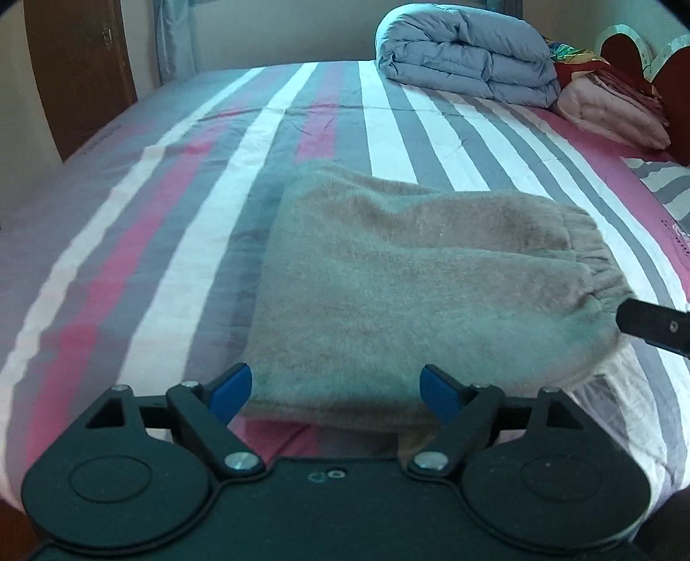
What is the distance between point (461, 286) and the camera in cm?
20.3

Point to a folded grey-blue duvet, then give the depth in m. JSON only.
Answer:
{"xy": [466, 56], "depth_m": 0.669}

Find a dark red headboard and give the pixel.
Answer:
[625,52]

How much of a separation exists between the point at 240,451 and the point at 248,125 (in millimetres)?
606

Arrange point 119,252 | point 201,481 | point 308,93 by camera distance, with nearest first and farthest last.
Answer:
point 201,481, point 119,252, point 308,93

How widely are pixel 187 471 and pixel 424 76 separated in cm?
96.4

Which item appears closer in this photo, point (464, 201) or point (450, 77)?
point (464, 201)

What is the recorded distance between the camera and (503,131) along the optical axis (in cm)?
53.6

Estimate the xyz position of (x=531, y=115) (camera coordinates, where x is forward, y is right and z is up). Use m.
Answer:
(0.652, 0.539, 0.484)

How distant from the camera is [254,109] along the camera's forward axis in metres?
0.602

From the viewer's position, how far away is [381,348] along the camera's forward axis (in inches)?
6.78

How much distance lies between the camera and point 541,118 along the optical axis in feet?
2.130

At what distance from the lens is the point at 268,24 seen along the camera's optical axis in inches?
45.43

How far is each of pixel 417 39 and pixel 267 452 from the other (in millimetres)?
976

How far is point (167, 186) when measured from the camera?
1.334ft

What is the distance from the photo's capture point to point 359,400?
0.154 metres

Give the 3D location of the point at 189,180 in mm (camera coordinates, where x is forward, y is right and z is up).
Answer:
(412, -214, 163)

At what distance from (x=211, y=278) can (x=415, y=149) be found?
0.370 metres

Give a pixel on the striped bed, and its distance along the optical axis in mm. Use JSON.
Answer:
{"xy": [172, 215], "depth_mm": 353}

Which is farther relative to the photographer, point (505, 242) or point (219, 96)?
point (219, 96)
